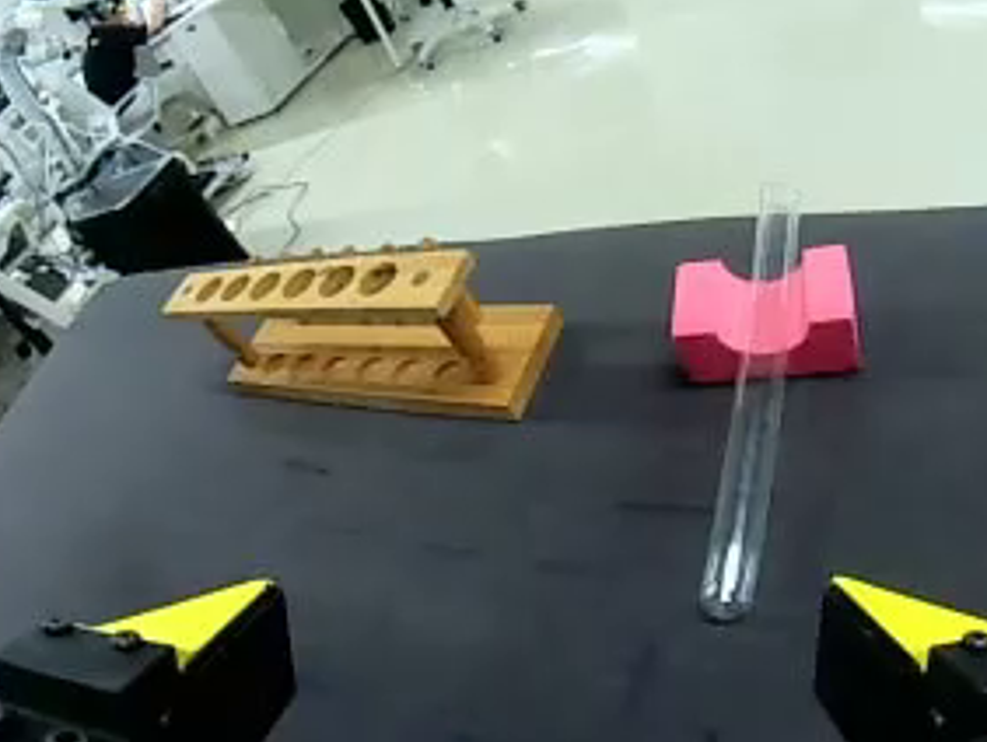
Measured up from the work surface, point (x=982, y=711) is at 7.1 in.
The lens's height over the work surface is 10.3 in.
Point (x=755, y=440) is 0.0 in above the work surface.
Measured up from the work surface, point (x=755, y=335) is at 0.9 in.
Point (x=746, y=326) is 1.0 in above the work surface.
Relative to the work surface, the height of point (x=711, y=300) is 1.4 in.
